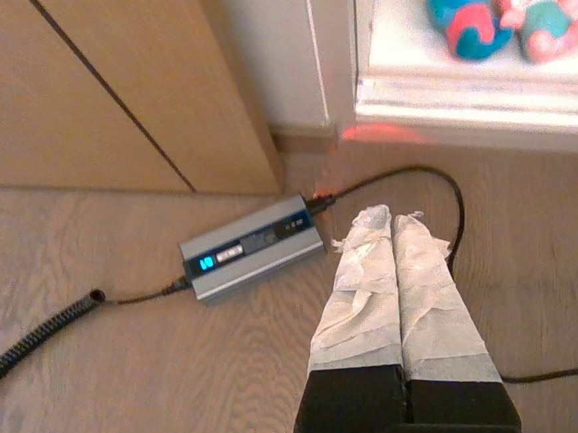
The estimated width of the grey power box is 10.5cm.
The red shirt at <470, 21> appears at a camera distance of 70.5cm.
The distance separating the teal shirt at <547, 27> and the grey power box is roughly 60.2cm.
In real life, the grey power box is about 22.2cm long.
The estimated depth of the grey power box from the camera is 70.3cm.
